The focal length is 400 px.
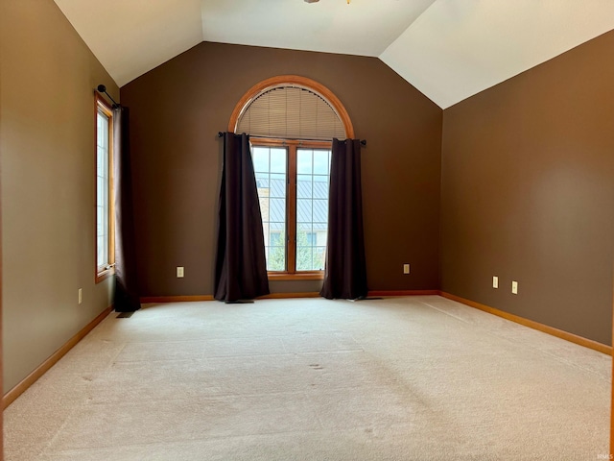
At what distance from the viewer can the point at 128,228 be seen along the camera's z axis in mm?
3854

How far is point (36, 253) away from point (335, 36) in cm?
346

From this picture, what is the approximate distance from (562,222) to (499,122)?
124 cm

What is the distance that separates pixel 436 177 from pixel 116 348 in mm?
3913

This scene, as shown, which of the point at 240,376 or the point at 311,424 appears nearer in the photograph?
the point at 311,424

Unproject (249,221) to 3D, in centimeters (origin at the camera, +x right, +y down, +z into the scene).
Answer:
(-63, -10, 440)

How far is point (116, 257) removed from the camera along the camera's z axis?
12.7ft

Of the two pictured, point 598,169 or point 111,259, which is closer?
point 598,169

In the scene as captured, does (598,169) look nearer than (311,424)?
No

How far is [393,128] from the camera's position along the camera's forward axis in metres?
4.82

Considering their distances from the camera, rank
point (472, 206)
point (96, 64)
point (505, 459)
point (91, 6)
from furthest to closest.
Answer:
point (472, 206), point (96, 64), point (91, 6), point (505, 459)

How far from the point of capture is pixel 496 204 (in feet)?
13.1

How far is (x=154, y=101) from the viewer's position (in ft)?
14.1

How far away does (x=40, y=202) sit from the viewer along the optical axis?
239cm

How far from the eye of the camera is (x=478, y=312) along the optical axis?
4.04 m

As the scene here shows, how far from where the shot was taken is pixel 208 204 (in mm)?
4434

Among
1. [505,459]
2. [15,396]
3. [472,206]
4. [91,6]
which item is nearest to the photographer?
[505,459]

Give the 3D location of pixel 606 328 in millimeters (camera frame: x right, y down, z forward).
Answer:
(2148, 705, 2863)

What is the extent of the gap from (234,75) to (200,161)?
1036 mm

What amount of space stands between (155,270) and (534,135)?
394cm

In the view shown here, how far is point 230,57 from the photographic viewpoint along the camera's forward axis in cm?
445

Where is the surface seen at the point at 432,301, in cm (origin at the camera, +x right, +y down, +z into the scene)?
(143, 81, 457)

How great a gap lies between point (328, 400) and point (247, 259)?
2527mm
